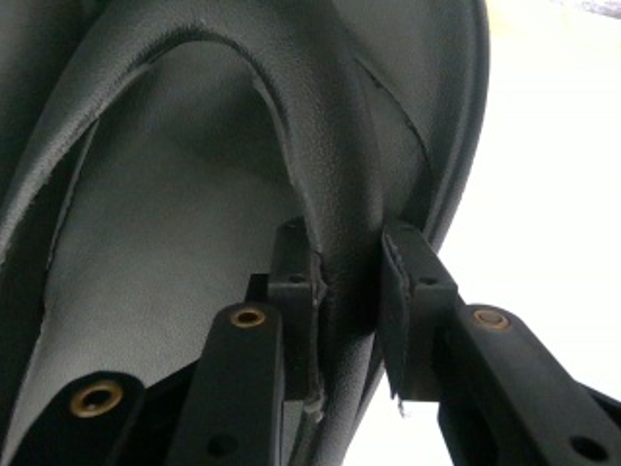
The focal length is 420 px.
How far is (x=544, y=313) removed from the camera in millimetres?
319

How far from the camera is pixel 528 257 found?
1.057ft

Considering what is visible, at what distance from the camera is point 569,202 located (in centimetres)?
32.4

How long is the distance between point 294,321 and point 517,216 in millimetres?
294

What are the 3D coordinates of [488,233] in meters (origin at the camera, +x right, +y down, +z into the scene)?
(0.135, 0.001, 0.325)

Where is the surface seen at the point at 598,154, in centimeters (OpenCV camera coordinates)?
(22.1, -6.0, 32.6)

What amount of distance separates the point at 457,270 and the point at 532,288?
0.058 metres

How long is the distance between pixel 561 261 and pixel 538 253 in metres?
0.018

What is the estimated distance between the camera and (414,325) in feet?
0.251

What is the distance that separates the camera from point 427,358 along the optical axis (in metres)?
0.078

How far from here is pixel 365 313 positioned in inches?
4.00

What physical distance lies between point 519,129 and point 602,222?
94 millimetres

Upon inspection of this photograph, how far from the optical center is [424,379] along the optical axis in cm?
7.9

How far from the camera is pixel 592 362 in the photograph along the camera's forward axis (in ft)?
1.033

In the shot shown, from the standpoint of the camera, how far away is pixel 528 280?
32.1 cm

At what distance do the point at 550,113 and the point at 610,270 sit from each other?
128mm

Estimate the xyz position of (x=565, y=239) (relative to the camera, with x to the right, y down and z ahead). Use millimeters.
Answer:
(193, 5, 322)
